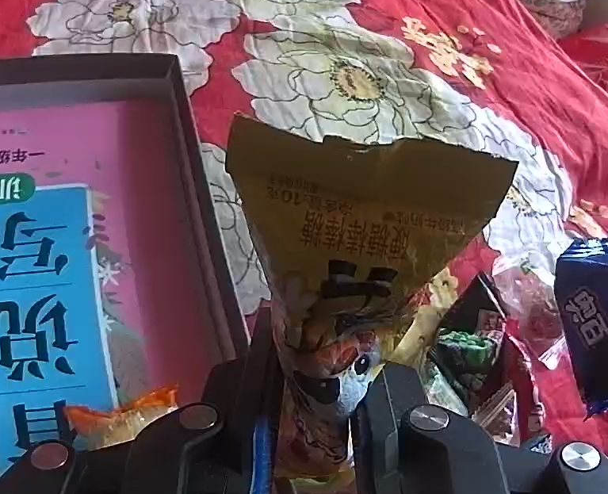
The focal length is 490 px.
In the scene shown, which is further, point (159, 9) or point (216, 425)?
point (159, 9)

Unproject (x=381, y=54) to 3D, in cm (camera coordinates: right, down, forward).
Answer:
(6.2, -15.3, 36.6)

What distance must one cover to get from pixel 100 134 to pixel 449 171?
0.808 feet

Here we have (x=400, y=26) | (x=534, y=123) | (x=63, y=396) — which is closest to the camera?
(x=63, y=396)

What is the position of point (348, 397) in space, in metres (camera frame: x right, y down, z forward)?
(0.008, 0.027, 0.085)

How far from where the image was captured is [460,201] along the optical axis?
6.5 cm

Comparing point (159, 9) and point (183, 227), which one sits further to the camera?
point (159, 9)

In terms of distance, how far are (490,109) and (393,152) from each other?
340 mm

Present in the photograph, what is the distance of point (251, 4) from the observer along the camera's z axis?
0.359 meters

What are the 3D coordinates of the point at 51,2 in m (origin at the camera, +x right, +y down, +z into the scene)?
(-0.198, -0.182, 0.307)

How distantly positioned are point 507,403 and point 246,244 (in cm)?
15.6

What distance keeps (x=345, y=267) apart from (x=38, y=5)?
1.186 ft

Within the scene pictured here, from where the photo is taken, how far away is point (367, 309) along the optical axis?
74 millimetres

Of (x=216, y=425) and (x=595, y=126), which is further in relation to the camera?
(x=595, y=126)

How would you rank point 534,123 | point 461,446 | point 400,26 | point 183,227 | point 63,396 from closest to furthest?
point 461,446 → point 63,396 → point 183,227 → point 534,123 → point 400,26

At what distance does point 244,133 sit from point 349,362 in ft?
0.134

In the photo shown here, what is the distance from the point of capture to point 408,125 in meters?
0.332

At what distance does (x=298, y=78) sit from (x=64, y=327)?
227 mm

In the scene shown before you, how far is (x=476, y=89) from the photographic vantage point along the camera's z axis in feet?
1.236

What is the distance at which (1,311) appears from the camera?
0.652 feet

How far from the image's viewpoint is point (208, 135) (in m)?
0.290

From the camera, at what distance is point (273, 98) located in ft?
1.035

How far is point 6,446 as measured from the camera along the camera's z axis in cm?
17.2
